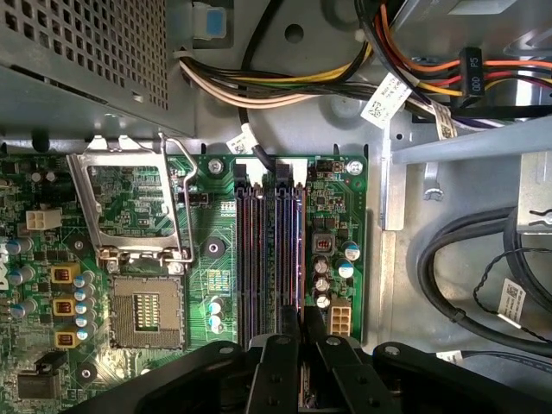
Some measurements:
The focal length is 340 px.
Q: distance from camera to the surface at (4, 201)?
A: Close to 18.5 centimetres.
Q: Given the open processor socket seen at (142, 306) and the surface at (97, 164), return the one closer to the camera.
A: The surface at (97, 164) is nearer.
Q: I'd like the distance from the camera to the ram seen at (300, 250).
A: Estimated at 17.3 centimetres.
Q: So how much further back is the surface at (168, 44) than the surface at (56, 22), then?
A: My estimate is 7.1 centimetres.
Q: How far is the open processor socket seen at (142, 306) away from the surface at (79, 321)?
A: It comes to 3.3 centimetres.
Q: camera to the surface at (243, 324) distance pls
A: Looks like 18.1 centimetres.
